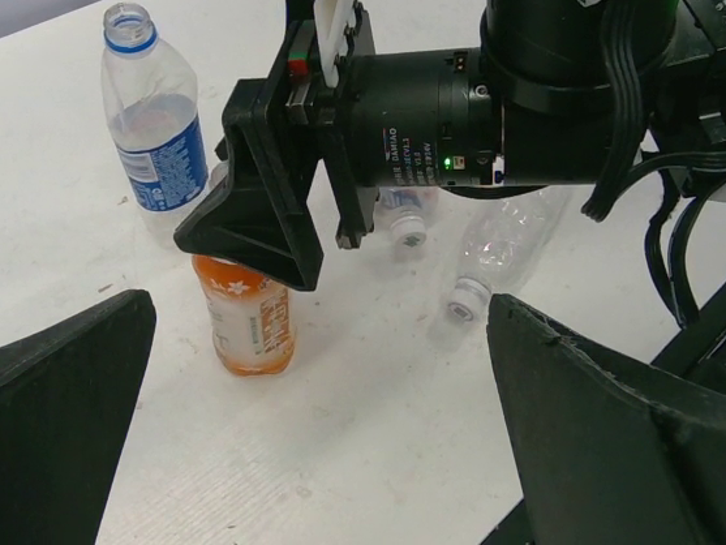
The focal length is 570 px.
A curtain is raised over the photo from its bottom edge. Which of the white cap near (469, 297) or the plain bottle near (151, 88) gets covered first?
The white cap.

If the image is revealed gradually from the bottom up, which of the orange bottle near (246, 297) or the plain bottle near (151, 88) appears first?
The orange bottle.

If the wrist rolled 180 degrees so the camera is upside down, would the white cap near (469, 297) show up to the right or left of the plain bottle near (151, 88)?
Left.

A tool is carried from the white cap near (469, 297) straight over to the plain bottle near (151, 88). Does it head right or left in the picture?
Left.

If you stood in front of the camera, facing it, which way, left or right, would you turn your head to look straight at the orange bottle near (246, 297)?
Right.

